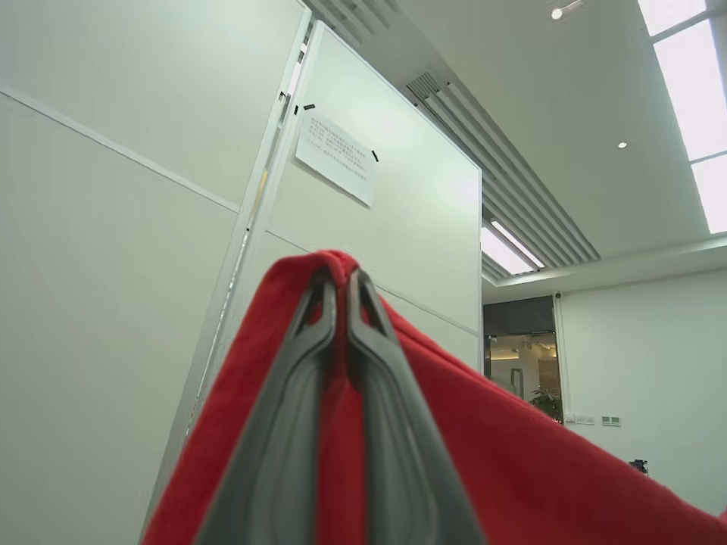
How far back from the lens is the taped paper notice at pixel (336, 159) (centimetres)?
Answer:
87.4 centimetres
Of the spot at (216, 348) and the spot at (668, 386), is the latter farther from the camera? Yes or no?
Answer:
yes
What's the range from the camera to the spot at (104, 47) (centimetres)?
Answer:
52.6 centimetres
